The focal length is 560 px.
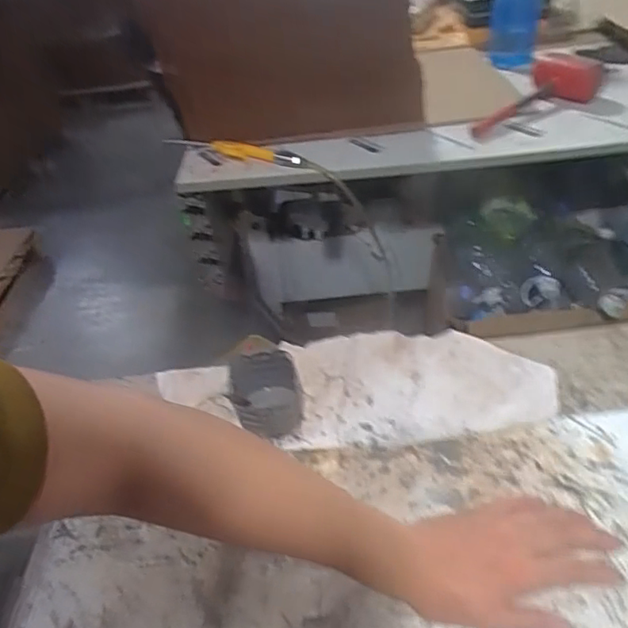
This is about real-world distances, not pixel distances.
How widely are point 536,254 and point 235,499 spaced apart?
121.4cm

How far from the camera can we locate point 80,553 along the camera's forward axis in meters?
0.462

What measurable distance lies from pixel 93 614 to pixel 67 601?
0.087ft

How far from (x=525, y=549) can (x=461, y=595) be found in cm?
5.8

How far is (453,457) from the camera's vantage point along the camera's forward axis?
1.650 ft

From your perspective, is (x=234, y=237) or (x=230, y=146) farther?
(x=234, y=237)

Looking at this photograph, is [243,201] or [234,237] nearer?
[234,237]

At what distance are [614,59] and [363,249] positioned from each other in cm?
76.9

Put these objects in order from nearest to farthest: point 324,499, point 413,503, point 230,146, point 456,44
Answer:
1. point 324,499
2. point 413,503
3. point 230,146
4. point 456,44

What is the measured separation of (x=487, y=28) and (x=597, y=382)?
1.335 meters

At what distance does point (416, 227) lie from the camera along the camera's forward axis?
5.049 ft

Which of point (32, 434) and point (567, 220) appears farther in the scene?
point (567, 220)

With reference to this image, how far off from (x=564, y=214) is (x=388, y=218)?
47.2 cm

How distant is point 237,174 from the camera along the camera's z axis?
112.7 cm

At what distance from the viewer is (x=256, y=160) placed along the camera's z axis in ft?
3.731

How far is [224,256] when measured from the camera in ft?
4.185

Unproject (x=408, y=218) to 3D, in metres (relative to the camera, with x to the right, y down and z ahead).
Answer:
(0.258, -0.260, 1.529)

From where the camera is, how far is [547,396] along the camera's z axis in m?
0.522

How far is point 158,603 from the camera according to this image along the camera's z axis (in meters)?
0.426

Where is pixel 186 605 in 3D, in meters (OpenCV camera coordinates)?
(-0.096, 0.219, 0.422)

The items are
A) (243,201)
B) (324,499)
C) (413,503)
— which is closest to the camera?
(324,499)

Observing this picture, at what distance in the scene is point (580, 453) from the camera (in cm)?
49.4

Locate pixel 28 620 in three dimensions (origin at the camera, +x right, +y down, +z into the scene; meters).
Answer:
(-0.216, 0.232, 0.425)
